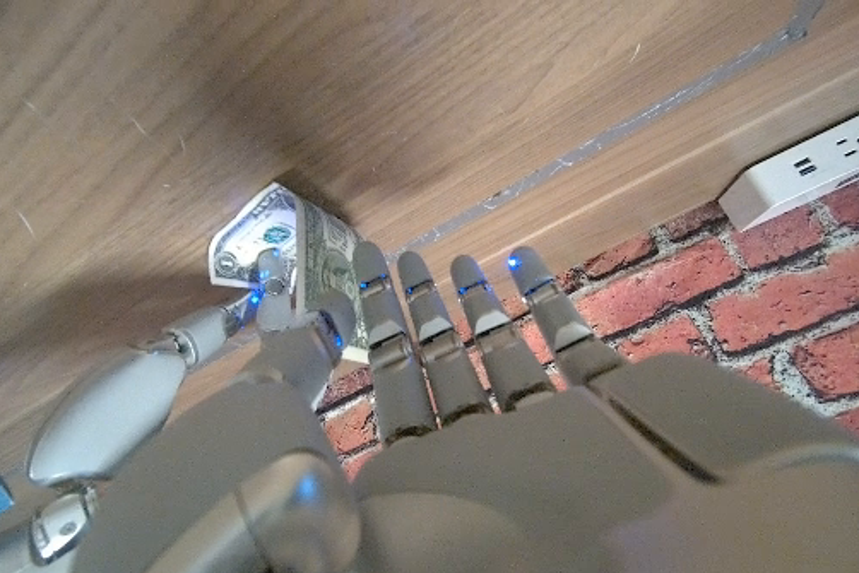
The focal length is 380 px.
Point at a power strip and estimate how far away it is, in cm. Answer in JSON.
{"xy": [784, 194], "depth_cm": 35.5}
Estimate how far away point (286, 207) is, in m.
0.187
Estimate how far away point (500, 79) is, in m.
0.170
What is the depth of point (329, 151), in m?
0.173
